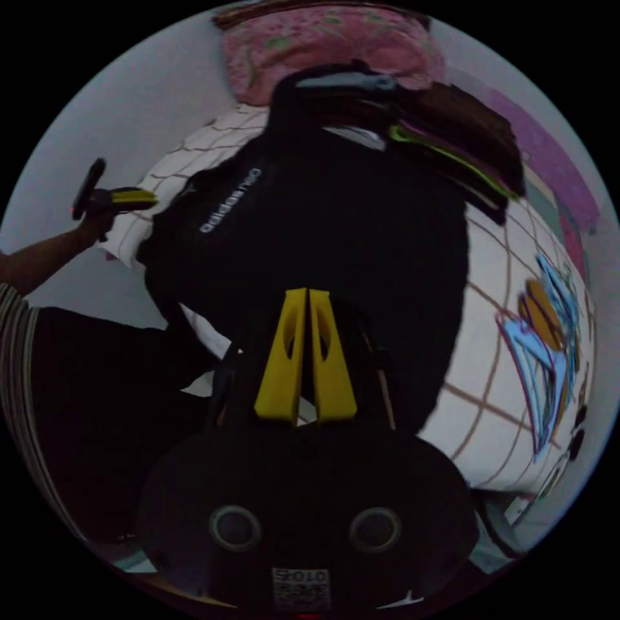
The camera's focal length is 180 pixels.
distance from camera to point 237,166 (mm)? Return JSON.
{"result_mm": 354}
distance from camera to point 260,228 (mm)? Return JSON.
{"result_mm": 323}
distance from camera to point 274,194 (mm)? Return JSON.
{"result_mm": 327}
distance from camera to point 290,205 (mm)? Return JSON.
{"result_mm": 318}
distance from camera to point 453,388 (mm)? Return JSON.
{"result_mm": 244}
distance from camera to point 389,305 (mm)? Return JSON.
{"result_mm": 270}
